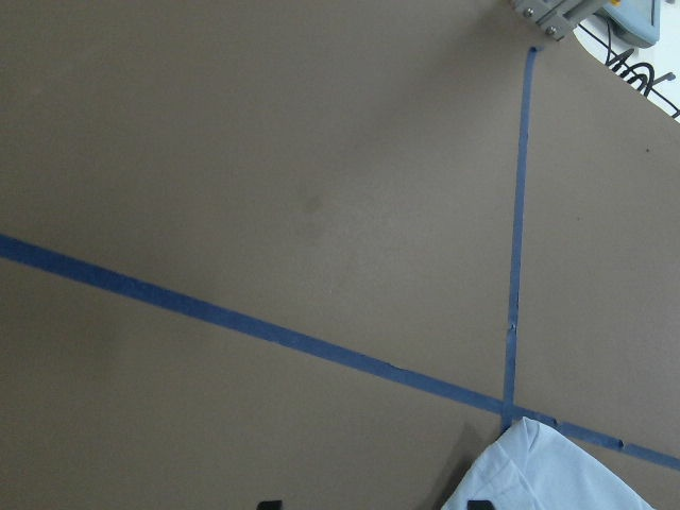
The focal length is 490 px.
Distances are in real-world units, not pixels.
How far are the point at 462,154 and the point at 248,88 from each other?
0.570 feet

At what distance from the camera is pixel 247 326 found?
0.266 metres

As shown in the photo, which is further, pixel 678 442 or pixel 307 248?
pixel 678 442

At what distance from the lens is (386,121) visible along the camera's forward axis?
35.5 cm

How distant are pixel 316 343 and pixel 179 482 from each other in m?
0.098

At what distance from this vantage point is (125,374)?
0.762ft

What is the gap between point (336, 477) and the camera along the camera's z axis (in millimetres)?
269

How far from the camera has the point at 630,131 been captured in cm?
52.5

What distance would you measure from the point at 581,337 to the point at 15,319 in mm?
384

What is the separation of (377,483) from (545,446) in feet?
0.463

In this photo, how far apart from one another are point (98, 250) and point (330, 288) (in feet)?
0.419

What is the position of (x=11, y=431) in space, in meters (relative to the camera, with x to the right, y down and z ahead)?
(-0.138, 0.073, 0.206)

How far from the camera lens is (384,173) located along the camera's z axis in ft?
1.119

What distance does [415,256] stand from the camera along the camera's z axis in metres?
0.336

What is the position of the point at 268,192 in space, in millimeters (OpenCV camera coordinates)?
(-43, -39, 294)

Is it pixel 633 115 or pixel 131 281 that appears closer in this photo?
pixel 131 281

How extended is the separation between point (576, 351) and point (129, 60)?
373mm

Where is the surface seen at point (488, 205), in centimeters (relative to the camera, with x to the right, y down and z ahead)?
(11.5, -4.1, 38.5)

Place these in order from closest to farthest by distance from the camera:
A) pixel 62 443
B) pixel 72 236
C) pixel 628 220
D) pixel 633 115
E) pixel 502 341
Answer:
1. pixel 62 443
2. pixel 72 236
3. pixel 502 341
4. pixel 628 220
5. pixel 633 115

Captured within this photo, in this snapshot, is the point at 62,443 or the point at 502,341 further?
the point at 502,341

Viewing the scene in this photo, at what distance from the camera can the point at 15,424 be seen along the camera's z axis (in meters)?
0.207

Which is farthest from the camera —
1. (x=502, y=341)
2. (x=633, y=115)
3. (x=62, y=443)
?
(x=633, y=115)

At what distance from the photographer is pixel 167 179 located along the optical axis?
26.6cm
